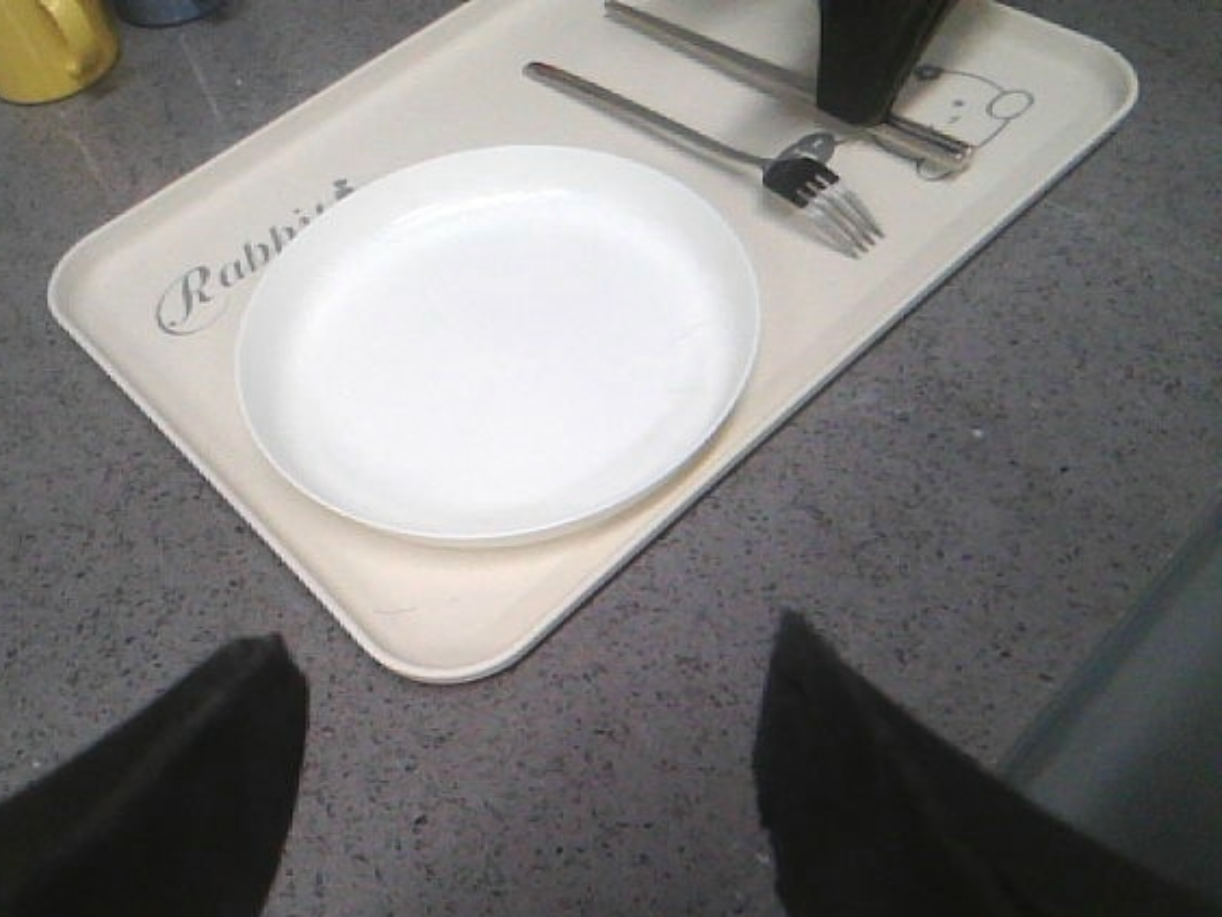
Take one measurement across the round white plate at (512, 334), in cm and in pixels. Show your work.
Real size: about 18.1 cm
Opposite edges: (240, 382), (759, 308)
Apparent size = sqrt((759 - 240)^2 + (382 - 308)^2) = 524 px
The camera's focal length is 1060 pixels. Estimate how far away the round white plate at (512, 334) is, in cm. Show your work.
Distance = focal length * real size / apparent size = 1060 * 18.1 / 524 = 36.6 cm
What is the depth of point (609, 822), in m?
0.29
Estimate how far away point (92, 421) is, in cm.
39.6
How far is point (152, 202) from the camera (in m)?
0.45
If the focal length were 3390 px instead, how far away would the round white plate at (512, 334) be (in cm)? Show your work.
Distance = focal length * real size / apparent size = 3390 * 18.1 / 524 = 117.1 cm
